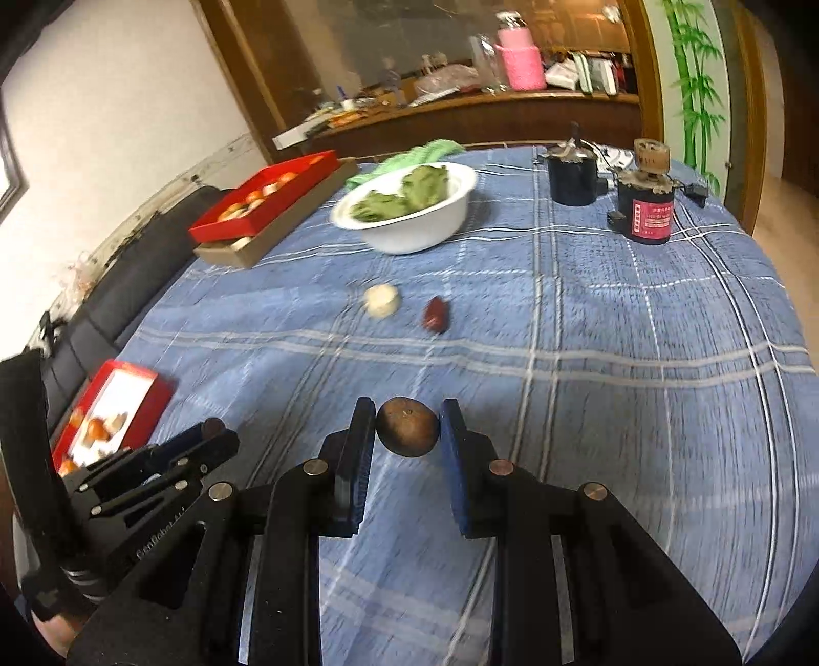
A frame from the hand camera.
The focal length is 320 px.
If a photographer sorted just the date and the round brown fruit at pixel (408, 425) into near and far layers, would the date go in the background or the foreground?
the background

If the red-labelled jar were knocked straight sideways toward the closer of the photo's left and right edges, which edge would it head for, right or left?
right

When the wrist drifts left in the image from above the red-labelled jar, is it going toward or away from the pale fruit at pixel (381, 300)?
toward

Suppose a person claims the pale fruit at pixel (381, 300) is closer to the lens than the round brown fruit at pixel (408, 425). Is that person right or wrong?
wrong

